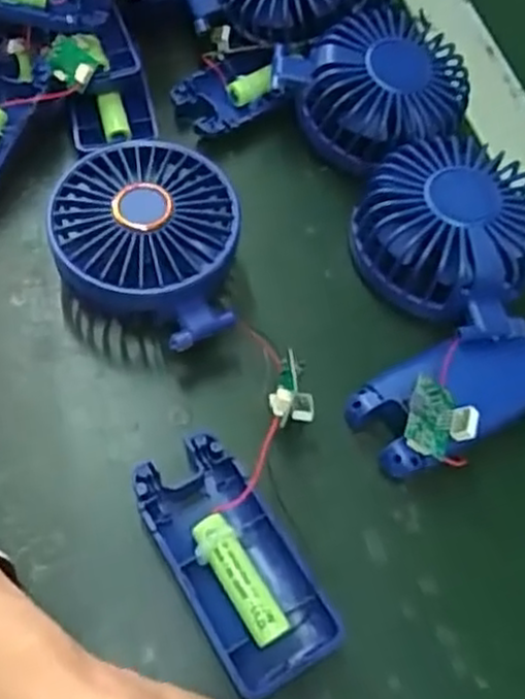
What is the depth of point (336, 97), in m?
0.39
